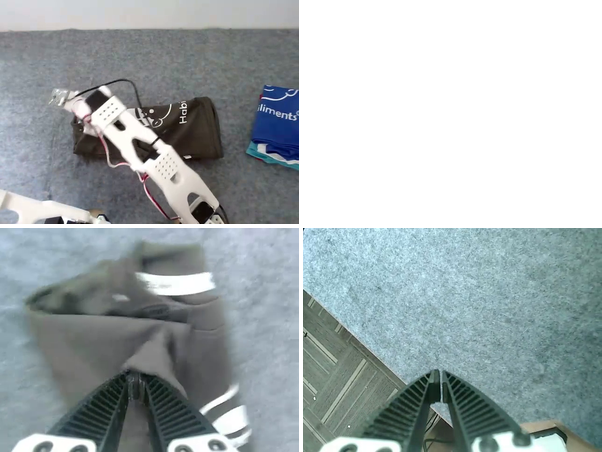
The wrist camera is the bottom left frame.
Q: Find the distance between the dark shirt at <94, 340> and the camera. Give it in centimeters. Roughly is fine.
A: 13 centimeters
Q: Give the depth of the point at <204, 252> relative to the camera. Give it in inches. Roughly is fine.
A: 5 inches
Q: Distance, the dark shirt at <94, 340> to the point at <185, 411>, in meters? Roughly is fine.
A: 0.07 meters
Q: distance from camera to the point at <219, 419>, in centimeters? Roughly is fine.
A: 15 centimeters
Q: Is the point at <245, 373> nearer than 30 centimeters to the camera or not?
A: yes
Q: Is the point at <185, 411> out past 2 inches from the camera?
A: yes
